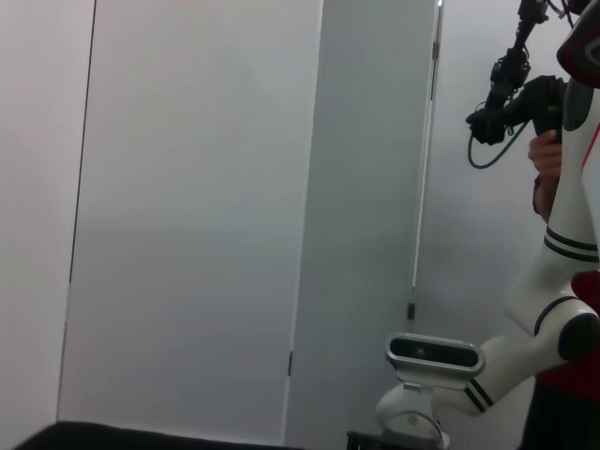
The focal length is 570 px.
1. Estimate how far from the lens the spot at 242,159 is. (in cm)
99.1
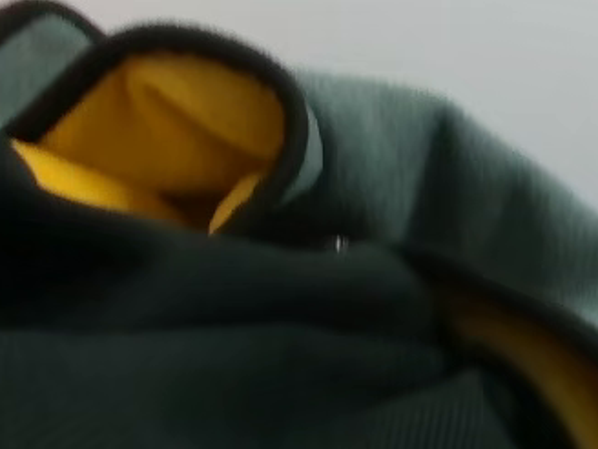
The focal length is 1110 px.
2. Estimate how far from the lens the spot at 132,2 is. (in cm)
40.4
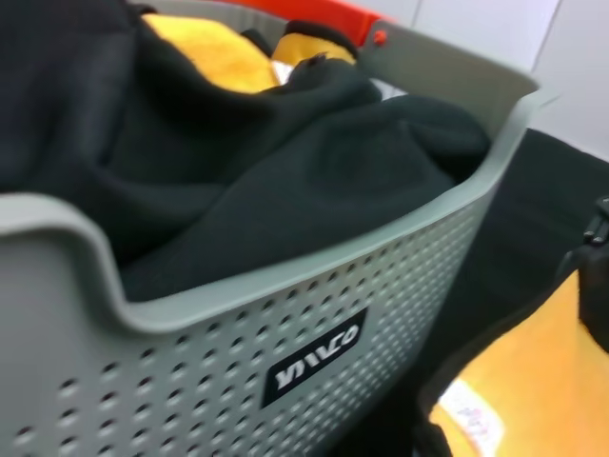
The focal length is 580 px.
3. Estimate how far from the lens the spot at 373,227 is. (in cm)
19.0
